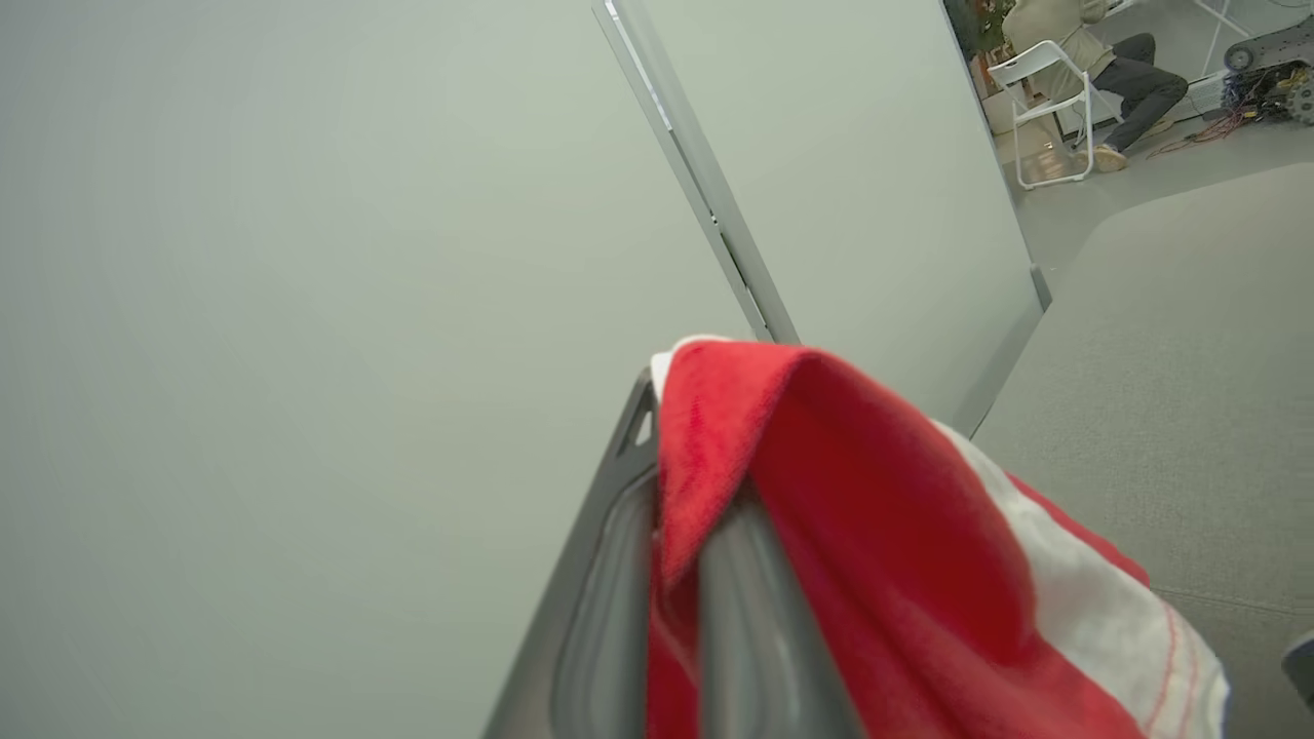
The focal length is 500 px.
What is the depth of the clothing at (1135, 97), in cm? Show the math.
Actual span ≈ 36.6 cm
Edge pixels: (1107, 65), (1156, 120)
Span in pixels = √((1156 - 1107)² + (120 - 65)²) = 74 px
Depth = focal length × actual span / span in pixels = 500 × 36.6 / 74 = 247.3 cm
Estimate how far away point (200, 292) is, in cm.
39.7
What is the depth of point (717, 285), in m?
0.73
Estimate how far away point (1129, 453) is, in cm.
49.7
